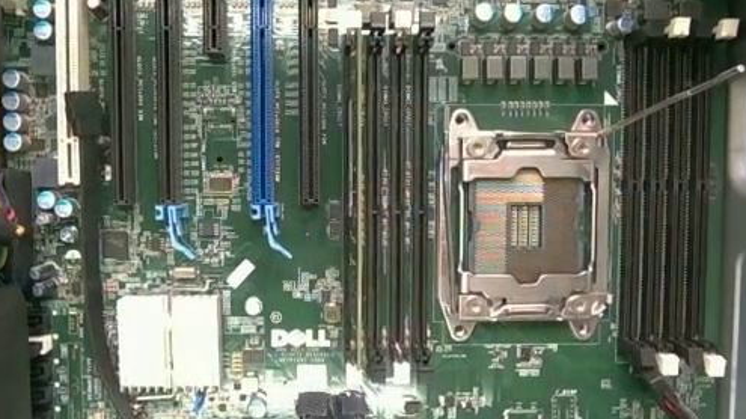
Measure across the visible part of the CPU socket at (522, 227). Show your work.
Physical span ~ 8.3 cm
Endpoints: (522, 319), (524, 132)
Apparent span = sqrt((524 - 522)**2 + (319 - 132)**2) = 187 px
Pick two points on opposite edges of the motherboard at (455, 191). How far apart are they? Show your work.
Physical span ~ 30.9 cm
Endpoints: (36, 187), (722, 195)
Apparent span = sqrt((722 - 36)**2 + (195 - 187)**2) = 686 px
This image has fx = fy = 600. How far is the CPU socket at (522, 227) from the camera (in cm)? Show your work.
Distance from the camera = focal length * physical span / apparent span = 600 * 8.3 / 187 = 26.6 cm
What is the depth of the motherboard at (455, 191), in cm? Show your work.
Distance from the camera = focal length * physical span / apparent span = 600 * 30.9 / 686 = 27.0 cm
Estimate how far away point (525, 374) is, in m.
0.27
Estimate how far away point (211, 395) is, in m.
0.27
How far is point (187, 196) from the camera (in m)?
0.27
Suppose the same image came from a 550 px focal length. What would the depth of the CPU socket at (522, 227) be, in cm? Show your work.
Distance from the camera = focal length * physical span / apparent span = 550 * 8.3 / 187 = 24.4 cm
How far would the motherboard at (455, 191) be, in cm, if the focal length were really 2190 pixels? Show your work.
Distance from the camera = focal length * physical span / apparent span = 2190 * 30.9 / 686 = 98.6 cm
